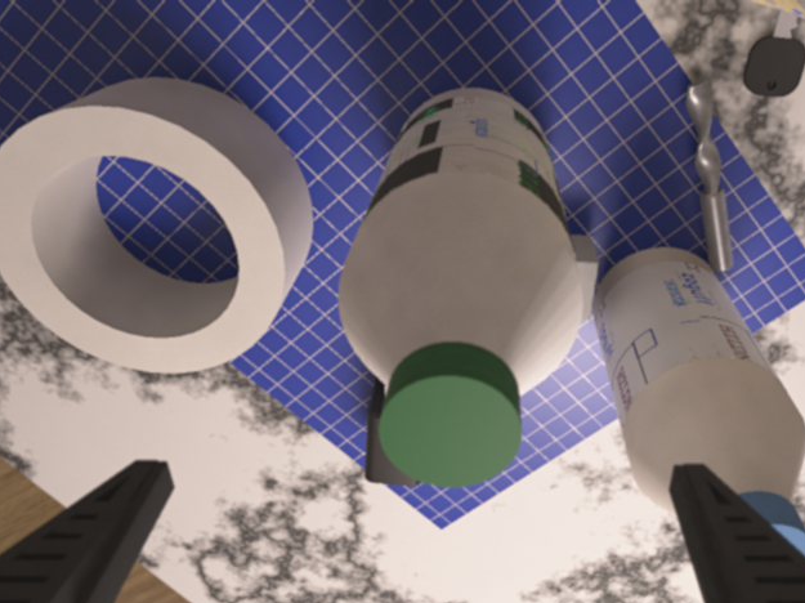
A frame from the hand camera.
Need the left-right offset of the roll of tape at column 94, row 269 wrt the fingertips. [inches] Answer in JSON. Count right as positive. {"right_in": -6.0}
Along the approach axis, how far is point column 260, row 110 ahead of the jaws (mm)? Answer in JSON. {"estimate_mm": 190}
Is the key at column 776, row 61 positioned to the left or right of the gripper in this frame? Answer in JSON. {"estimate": "right"}
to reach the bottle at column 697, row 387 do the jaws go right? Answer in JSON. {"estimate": true}
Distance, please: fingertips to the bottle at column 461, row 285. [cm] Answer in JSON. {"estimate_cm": 4.7}
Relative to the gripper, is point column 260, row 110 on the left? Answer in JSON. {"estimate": true}
